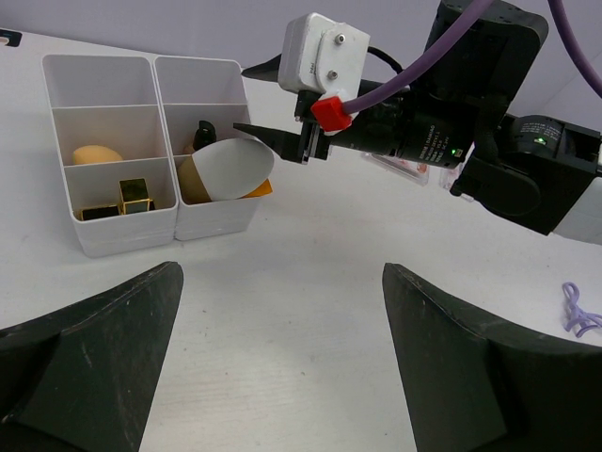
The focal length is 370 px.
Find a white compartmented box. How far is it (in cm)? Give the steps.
Location: (157, 117)
Edge pixels: (139, 56), (172, 239)
Size in the image = √((172 - 139)² + (239 - 56)²) = 186 px
True size ≈ 18.9 cm
Depth = focal length · true size / size in the image = 370 · 18.9 / 186 = 37.6 cm
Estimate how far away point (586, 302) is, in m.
0.59
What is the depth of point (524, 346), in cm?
6.6
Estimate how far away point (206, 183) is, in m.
0.37
